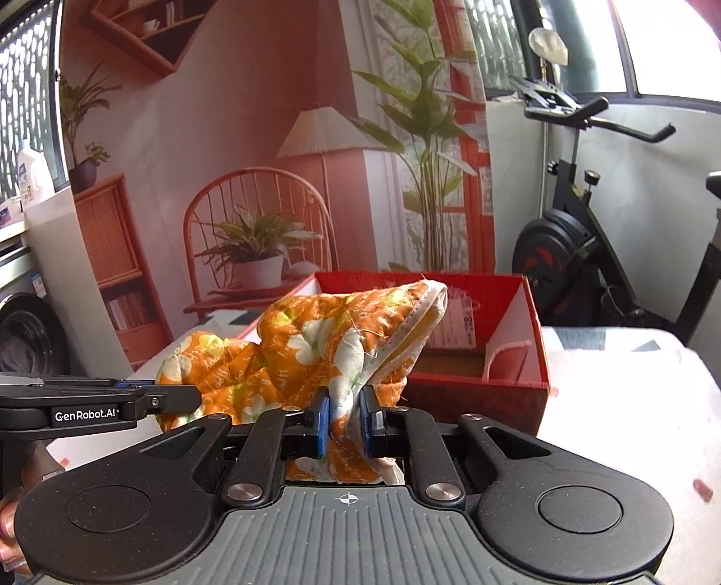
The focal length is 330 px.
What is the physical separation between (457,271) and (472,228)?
143 mm

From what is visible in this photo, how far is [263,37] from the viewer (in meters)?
0.649

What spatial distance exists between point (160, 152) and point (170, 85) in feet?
0.647

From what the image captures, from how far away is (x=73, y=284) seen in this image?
109.7 centimetres

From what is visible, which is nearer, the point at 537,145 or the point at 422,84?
the point at 422,84

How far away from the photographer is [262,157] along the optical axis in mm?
801

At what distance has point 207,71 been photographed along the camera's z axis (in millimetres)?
667

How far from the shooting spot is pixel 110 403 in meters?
0.130

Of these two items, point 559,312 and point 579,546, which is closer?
point 579,546

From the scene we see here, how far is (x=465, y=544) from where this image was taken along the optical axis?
0.043m

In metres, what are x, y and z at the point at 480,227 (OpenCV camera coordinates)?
(0.420, -0.267, 0.959)

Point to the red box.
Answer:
[518,374]

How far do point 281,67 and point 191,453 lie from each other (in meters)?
0.935

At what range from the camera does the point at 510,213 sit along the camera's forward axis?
1279mm

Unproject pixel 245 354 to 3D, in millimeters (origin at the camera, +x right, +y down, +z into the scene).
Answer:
(-68, 27, 224)

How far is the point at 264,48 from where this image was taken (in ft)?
2.185

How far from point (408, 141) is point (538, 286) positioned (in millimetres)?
726

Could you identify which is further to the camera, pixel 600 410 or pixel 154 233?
pixel 154 233
